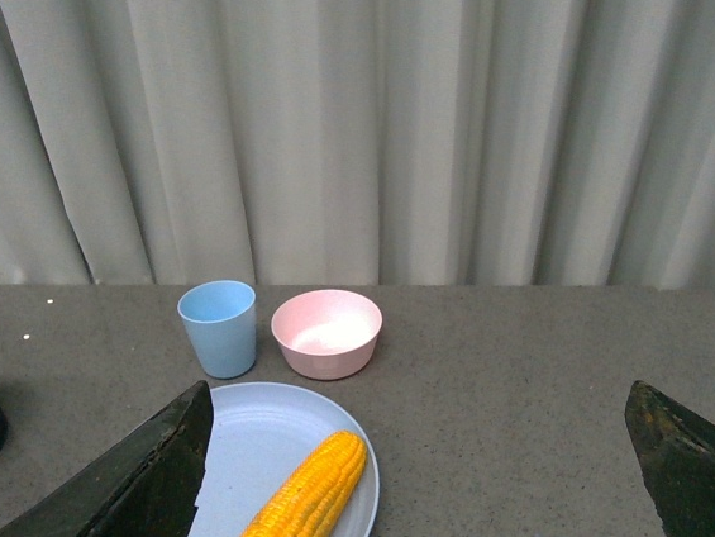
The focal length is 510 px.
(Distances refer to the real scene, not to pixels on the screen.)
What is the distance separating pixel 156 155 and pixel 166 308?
195 mm

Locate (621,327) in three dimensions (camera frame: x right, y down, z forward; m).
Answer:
(0.325, 0.072, 0.607)

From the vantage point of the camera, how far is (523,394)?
50.6 centimetres

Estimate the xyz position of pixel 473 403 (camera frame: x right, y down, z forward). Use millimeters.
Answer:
(116, 135, 497)

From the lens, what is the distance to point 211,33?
0.56 meters

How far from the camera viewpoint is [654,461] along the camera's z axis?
0.290ft

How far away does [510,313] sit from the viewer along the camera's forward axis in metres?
0.64

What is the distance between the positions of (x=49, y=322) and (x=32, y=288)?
0.11 m

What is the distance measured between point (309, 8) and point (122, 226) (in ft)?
1.19

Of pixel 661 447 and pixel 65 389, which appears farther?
pixel 65 389

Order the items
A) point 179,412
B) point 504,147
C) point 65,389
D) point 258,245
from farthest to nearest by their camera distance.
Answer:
point 258,245, point 504,147, point 65,389, point 179,412

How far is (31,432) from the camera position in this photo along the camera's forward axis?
478 mm

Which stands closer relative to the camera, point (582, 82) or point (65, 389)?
point (65, 389)

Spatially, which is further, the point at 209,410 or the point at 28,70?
the point at 28,70

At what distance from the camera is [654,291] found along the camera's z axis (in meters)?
0.68

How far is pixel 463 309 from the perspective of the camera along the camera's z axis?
65.1 centimetres

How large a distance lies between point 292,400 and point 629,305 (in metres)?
0.46

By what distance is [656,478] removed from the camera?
0.289 feet

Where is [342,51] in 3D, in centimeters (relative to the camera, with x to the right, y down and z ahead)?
(-1.7, -23.9, 56.0)

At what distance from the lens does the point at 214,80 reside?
0.58 m

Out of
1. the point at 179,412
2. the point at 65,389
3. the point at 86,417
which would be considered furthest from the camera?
the point at 65,389

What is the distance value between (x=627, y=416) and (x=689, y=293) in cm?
70.1

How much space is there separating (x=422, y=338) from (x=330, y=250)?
179mm
